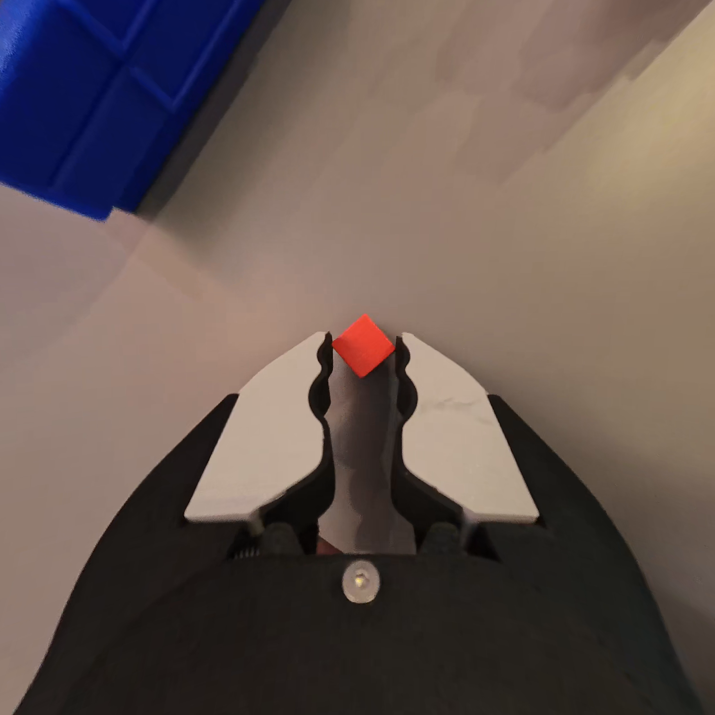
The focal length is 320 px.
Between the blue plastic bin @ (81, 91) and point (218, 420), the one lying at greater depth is the blue plastic bin @ (81, 91).
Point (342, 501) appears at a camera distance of 0.162 metres.
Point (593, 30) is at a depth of 0.142 metres.
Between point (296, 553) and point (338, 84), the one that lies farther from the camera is point (338, 84).
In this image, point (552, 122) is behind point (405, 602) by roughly 0.099 metres.
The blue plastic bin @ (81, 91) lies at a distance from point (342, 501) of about 0.204 metres.
